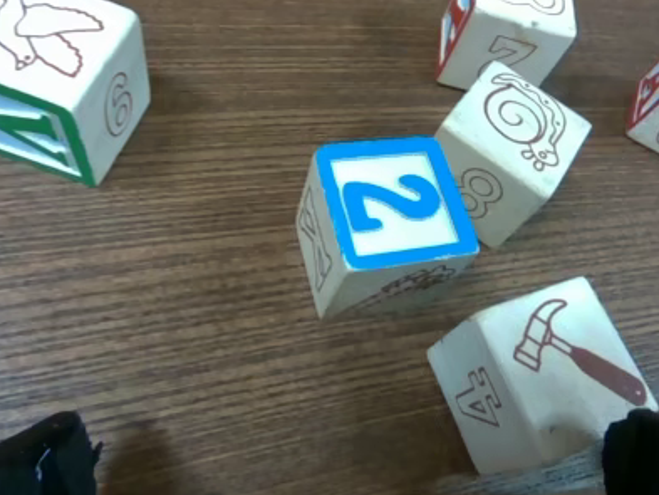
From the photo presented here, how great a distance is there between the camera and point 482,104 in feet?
0.429

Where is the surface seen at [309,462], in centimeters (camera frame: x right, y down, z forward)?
(-0.4, 4.7, 11.8)

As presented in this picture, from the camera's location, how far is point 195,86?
6.23 inches

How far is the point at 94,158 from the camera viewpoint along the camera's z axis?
129 millimetres

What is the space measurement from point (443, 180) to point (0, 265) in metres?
0.101

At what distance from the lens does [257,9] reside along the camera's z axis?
0.176 metres

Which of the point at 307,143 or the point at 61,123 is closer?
the point at 61,123

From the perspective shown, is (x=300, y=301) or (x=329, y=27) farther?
(x=329, y=27)

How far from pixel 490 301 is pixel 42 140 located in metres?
0.116

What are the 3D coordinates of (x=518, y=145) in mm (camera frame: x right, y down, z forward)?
(45, -24, 127)

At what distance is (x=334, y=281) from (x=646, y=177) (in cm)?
12.6

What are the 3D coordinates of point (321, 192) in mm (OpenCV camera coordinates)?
(-2, -11, 113)

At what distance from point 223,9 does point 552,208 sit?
0.394 feet

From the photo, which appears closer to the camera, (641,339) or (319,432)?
(319,432)

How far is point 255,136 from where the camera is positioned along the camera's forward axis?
15.5 cm

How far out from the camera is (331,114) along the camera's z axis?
163mm

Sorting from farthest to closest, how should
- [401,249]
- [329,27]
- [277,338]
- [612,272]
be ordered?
1. [329,27]
2. [612,272]
3. [277,338]
4. [401,249]

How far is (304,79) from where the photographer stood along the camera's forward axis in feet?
0.548

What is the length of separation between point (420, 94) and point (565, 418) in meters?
0.110

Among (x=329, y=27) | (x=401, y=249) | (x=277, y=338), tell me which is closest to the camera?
(x=401, y=249)

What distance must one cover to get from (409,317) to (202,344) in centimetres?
5.1

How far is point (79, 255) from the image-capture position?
13.0cm

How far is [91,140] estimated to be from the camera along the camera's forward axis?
12.5 cm
